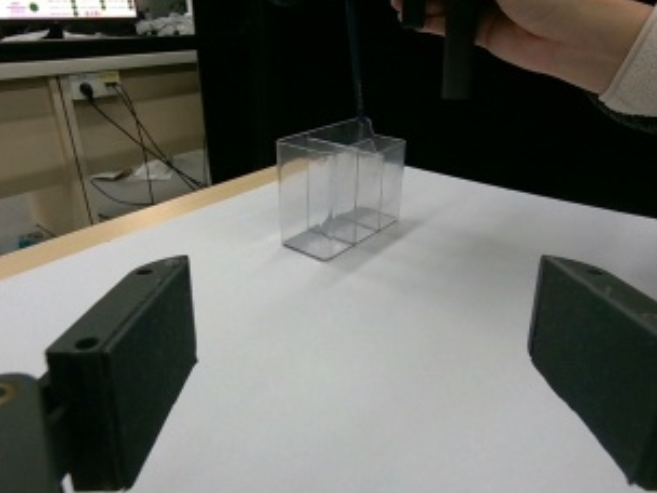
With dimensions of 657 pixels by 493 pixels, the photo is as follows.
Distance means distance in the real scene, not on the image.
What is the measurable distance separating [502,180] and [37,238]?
1697 mm

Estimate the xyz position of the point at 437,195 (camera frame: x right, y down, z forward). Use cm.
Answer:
(13.3, -6.2, 57.3)

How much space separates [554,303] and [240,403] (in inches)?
8.51

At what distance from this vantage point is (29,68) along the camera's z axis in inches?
52.09

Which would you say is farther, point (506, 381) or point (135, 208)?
point (135, 208)

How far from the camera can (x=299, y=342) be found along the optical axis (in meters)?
0.322

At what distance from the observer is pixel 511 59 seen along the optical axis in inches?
14.21

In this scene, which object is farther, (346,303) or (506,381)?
(346,303)

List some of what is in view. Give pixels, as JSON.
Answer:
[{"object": "handle", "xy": [357, 65]}, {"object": "clear box", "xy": [340, 187]}]

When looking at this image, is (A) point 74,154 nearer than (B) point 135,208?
Yes

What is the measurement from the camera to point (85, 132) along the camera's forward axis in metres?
1.535

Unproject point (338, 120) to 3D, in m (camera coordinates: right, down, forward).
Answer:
(0.027, -0.350, 1.304)

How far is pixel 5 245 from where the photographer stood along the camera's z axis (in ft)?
5.673

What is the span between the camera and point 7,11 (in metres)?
1.526

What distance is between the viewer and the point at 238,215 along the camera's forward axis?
51.5 cm

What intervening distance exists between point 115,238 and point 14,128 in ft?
3.907

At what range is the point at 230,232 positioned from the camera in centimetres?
47.8

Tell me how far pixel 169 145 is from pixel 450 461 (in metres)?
1.721
